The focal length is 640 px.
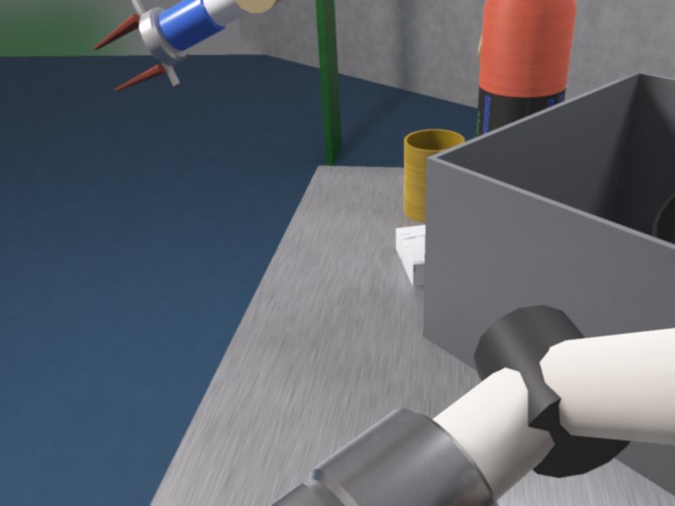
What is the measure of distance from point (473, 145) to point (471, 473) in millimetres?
309

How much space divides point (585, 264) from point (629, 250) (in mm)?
33

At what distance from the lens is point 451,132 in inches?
29.06

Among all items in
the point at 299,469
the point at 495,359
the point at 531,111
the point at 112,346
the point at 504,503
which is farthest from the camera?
the point at 112,346

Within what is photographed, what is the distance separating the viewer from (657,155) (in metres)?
0.642

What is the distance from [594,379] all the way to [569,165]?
1.309 ft

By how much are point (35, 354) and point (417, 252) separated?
1.769 meters

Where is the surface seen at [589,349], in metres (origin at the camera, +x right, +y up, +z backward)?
(0.104, -0.040, -0.263)

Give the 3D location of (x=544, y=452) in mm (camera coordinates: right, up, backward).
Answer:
(91, -88, -279)

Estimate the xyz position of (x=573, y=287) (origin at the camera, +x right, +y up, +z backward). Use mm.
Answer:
(153, -22, -413)

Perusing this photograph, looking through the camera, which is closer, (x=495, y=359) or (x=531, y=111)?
(x=495, y=359)

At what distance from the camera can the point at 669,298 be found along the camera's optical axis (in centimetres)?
36.2

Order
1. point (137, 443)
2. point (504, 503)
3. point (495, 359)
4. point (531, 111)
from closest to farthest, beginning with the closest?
point (495, 359) < point (504, 503) < point (531, 111) < point (137, 443)

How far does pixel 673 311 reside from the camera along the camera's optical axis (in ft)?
1.191

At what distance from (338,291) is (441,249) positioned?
158 mm

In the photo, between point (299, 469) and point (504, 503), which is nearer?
point (504, 503)

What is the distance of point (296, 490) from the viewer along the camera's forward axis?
254 millimetres

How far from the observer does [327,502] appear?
0.246 metres

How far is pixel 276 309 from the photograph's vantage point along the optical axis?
60.9 centimetres

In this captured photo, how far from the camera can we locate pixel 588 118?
59.6cm

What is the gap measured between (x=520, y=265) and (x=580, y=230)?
59 mm

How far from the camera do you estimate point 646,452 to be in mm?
416

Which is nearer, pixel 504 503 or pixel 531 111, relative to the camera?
pixel 504 503
